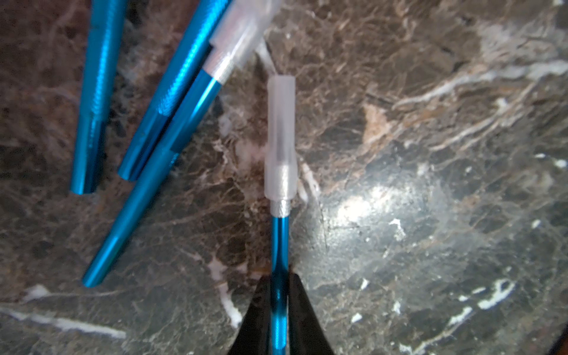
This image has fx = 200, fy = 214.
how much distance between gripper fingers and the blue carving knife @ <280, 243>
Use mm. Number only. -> 26
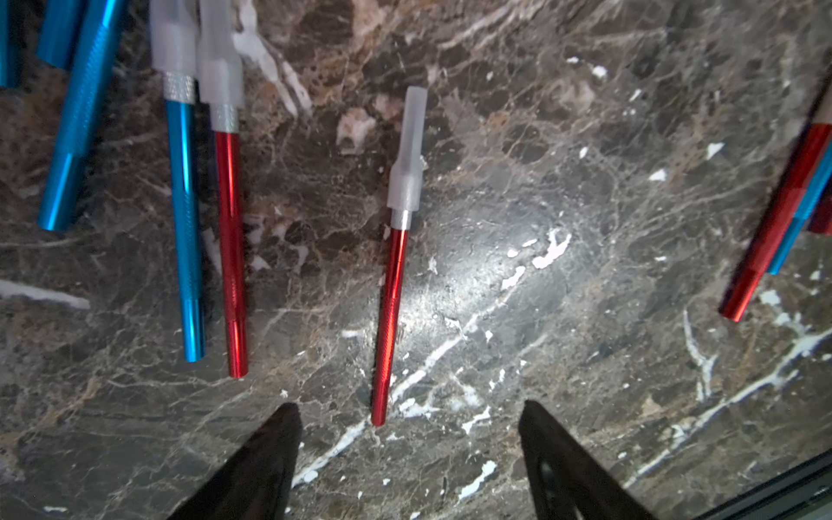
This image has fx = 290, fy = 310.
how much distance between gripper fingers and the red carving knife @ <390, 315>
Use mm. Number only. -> 42
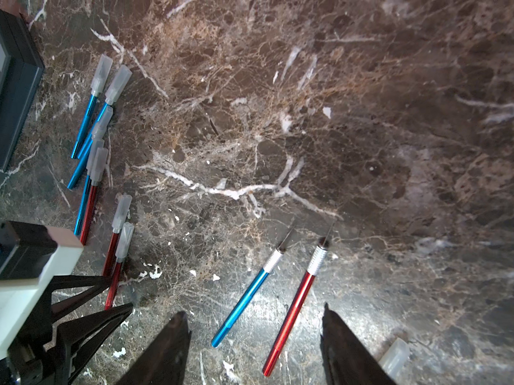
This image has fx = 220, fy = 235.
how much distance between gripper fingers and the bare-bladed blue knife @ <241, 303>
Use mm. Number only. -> 100
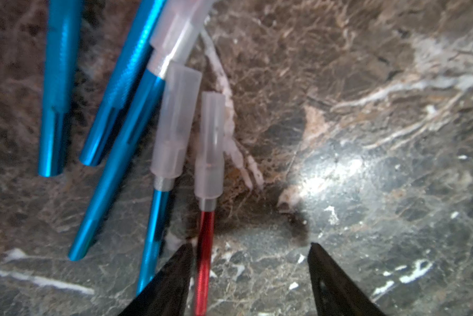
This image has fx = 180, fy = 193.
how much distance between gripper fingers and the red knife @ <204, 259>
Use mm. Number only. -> 23
